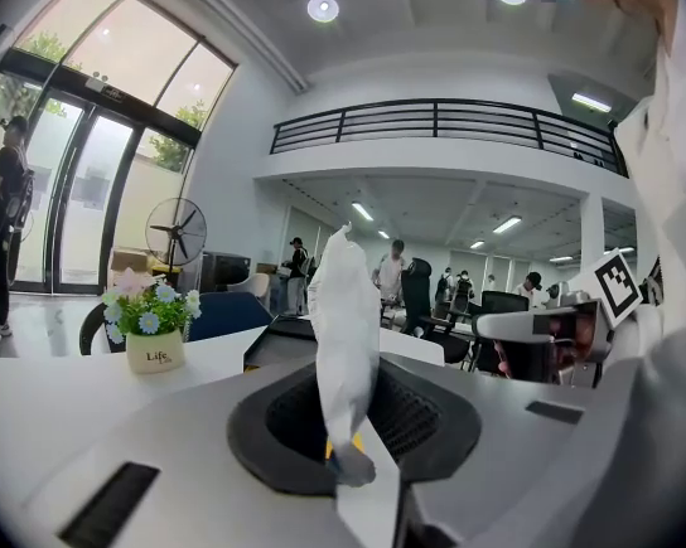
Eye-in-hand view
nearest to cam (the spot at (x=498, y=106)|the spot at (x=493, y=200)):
the spot at (x=498, y=106)
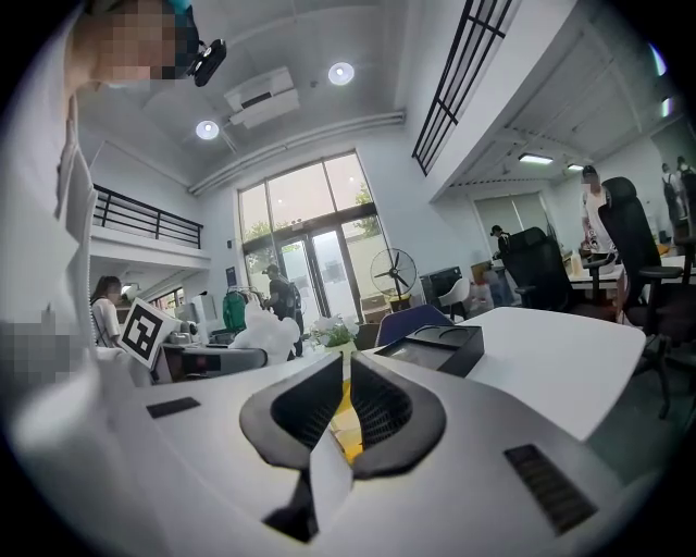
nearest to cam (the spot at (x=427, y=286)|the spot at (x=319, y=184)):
the spot at (x=427, y=286)
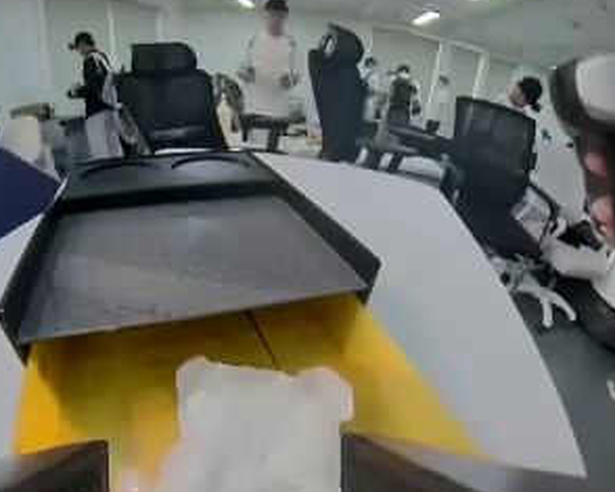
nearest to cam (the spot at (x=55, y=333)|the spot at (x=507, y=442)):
the spot at (x=55, y=333)
